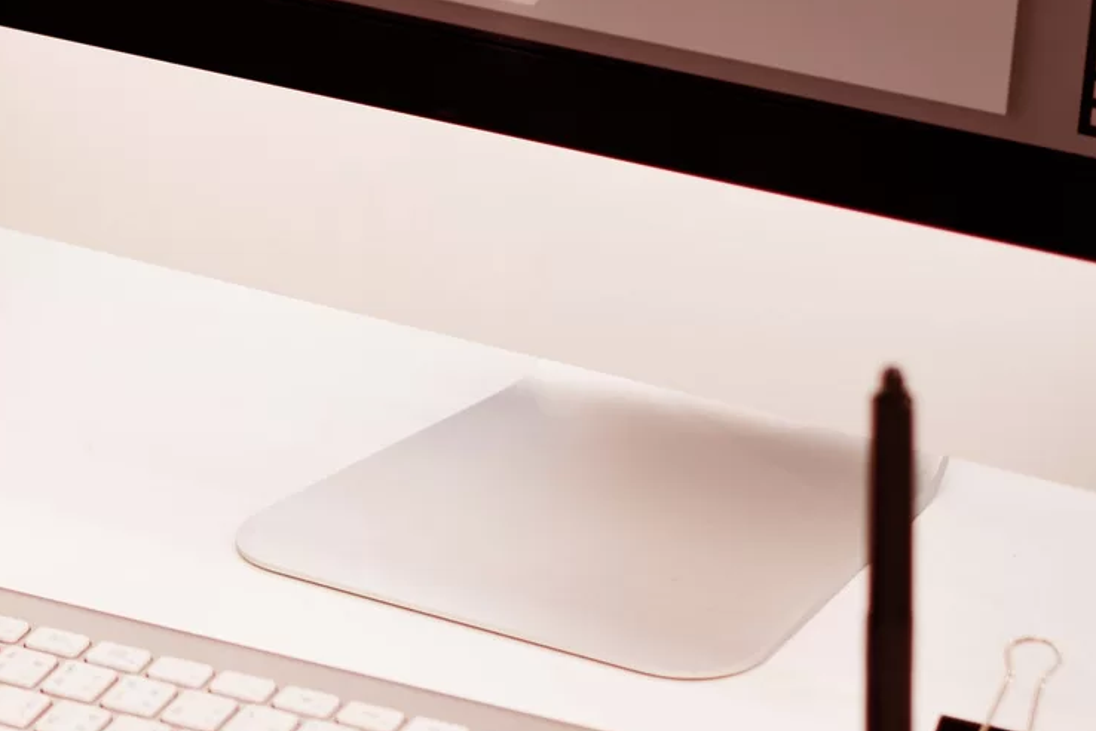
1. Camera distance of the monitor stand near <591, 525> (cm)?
Close to 119.1 cm.
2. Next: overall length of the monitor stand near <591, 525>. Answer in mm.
Around 192 mm, longest side.
